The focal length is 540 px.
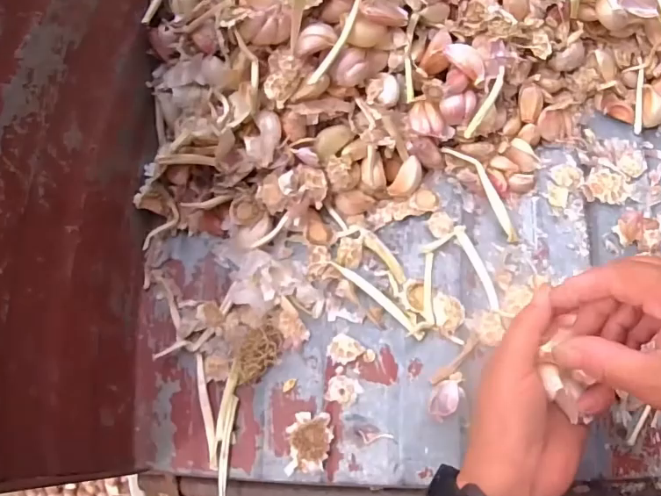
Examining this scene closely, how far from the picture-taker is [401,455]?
326 millimetres

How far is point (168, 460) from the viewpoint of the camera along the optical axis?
1.165 ft

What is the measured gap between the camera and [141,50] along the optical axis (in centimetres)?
37.5

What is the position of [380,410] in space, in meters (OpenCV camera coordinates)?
(0.030, 0.105, 0.341)

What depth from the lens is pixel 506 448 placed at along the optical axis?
0.781 ft

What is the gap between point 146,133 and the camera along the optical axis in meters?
0.396

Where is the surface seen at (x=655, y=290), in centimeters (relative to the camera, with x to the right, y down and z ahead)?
(13.5, 1.5, 19.7)

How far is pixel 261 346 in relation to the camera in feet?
1.151

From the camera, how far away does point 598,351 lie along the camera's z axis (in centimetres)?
21.7

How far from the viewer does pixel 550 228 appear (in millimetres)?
371

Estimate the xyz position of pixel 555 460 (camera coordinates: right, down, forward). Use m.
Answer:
(0.111, 0.108, 0.241)

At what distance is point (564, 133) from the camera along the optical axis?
38.8 cm
